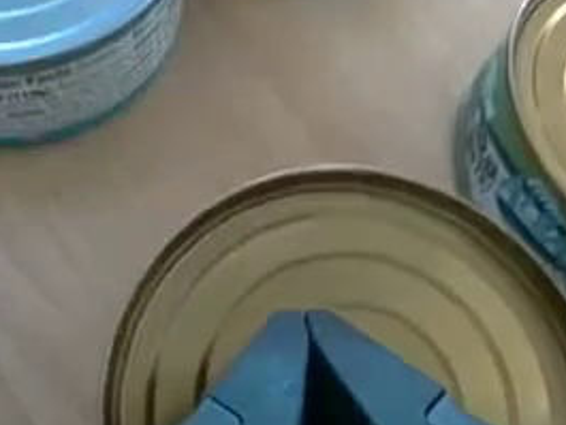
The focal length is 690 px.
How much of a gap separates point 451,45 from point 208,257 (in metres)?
0.10

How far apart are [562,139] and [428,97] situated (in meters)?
0.04

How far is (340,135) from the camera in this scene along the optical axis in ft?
0.57

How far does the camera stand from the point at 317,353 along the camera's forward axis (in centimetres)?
8.8

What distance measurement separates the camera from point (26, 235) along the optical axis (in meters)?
0.15

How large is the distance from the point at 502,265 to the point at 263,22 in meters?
0.09

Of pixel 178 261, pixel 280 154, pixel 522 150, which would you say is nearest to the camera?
pixel 178 261

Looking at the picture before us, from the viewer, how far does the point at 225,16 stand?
181 millimetres

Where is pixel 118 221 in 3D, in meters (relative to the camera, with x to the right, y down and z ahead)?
(-0.037, 0.002, 0.154)

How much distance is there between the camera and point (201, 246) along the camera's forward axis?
12.2 centimetres

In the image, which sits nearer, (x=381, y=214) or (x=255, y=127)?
(x=381, y=214)

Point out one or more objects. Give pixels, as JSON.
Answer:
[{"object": "gold-topped tin", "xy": [351, 315]}]

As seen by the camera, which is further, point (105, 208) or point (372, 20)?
point (372, 20)

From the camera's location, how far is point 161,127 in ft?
0.54

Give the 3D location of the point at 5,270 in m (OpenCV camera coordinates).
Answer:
(-0.059, 0.012, 0.144)

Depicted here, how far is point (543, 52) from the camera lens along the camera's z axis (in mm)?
153

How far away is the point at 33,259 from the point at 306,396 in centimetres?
8.9

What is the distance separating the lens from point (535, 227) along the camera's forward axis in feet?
0.49
